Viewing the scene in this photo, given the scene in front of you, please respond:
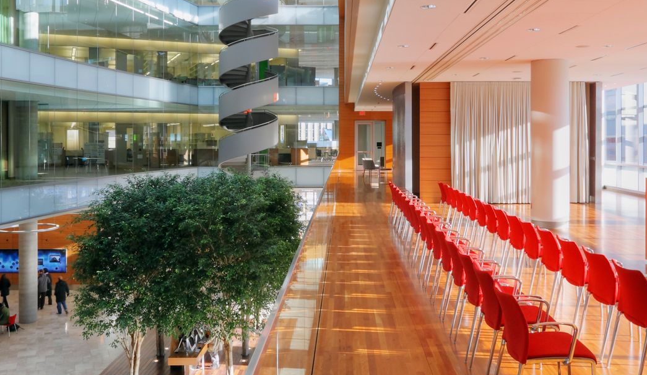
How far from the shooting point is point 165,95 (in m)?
21.7

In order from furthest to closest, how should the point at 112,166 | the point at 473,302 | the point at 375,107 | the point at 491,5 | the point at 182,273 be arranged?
the point at 375,107
the point at 112,166
the point at 182,273
the point at 491,5
the point at 473,302

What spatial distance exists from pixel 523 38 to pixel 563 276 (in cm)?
467

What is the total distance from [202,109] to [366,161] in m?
8.71

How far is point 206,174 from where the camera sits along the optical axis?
24.8 metres

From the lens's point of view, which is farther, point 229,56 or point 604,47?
point 229,56

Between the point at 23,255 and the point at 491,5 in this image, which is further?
the point at 23,255

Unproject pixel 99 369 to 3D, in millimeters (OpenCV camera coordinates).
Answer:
(-5505, 4461, 14989)

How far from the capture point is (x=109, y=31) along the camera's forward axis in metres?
17.6

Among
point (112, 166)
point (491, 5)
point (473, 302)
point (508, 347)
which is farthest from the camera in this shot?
point (112, 166)

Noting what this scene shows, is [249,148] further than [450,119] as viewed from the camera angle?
Yes

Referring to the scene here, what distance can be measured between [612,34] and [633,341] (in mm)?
5394

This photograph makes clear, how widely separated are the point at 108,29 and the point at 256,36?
14.3 feet

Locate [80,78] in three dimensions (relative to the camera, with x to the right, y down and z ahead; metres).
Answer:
(-6.55, -2.94, 16.06)

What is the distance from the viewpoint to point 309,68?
27.6 m

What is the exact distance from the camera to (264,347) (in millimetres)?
2083

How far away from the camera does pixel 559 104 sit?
11132 millimetres

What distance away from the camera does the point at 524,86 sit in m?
15.7

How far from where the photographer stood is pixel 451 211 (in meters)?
11.6

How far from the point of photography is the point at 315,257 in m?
5.49

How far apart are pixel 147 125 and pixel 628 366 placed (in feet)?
60.3

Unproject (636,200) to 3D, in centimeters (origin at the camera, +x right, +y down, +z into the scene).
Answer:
(877, 36, 1669)

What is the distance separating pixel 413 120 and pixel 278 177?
4.68 m
